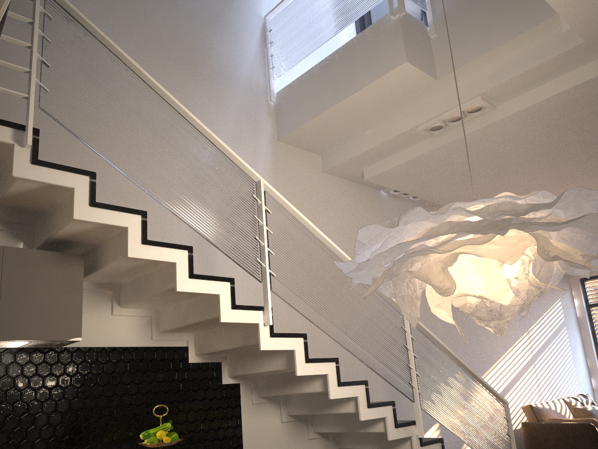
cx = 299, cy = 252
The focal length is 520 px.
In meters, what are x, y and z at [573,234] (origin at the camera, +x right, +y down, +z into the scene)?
(1.00, -0.07, 1.89)

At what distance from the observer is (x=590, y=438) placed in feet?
19.9

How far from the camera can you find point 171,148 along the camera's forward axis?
3.12 m

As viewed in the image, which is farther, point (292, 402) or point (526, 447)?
point (526, 447)

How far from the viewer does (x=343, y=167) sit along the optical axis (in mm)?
5437

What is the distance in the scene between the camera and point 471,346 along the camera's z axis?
6.70 meters

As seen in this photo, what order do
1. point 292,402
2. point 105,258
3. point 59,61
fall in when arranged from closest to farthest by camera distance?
point 59,61, point 105,258, point 292,402

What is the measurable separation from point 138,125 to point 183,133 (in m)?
0.30

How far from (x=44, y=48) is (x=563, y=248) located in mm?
2670

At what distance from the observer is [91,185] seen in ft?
9.06

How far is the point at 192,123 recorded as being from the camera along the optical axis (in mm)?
3307

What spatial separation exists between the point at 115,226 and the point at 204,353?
129cm

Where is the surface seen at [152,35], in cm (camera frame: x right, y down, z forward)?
(-126, -185, 442)

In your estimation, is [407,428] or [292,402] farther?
[292,402]

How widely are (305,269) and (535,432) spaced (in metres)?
4.65

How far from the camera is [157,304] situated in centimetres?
360

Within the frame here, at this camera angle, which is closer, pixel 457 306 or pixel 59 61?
pixel 457 306

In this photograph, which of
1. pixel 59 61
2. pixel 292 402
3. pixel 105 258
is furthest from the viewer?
pixel 292 402

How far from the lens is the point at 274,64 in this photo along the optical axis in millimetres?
5259

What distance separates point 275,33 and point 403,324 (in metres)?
3.22

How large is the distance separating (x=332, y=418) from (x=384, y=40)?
3183mm

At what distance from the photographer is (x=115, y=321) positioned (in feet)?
11.8

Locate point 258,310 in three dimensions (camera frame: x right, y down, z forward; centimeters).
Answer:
(-26, 37, 332)
